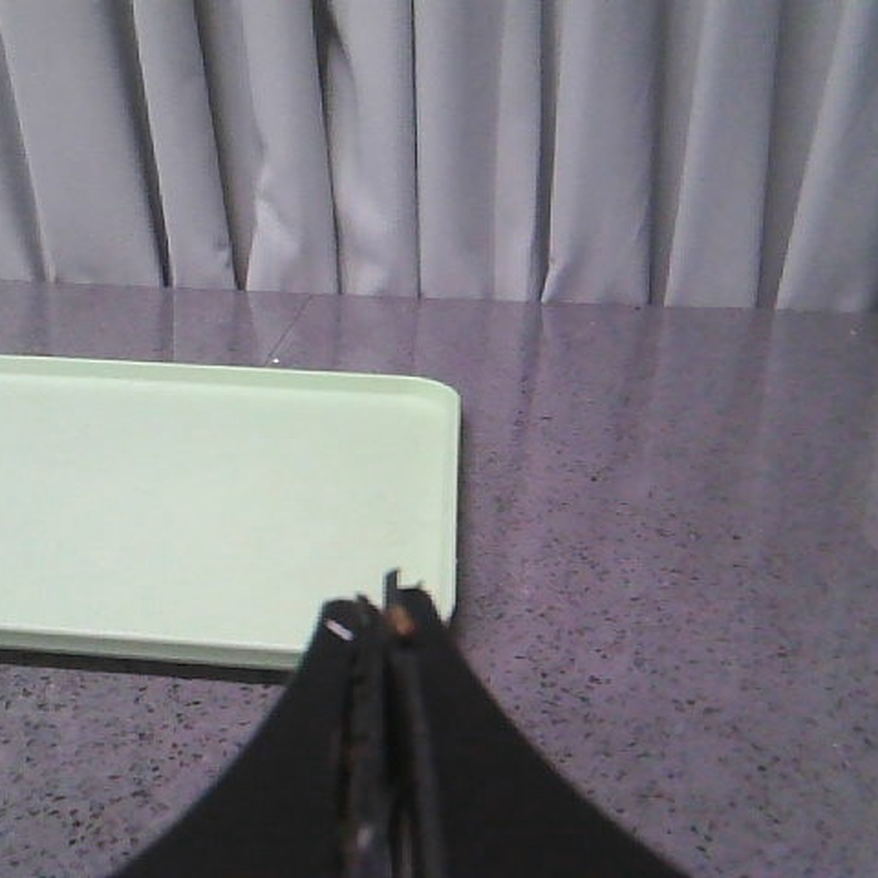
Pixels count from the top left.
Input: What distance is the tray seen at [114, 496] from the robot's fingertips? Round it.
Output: 29 centimetres.
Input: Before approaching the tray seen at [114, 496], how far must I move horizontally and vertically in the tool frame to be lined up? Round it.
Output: Left by 11 centimetres / down by 10 centimetres.
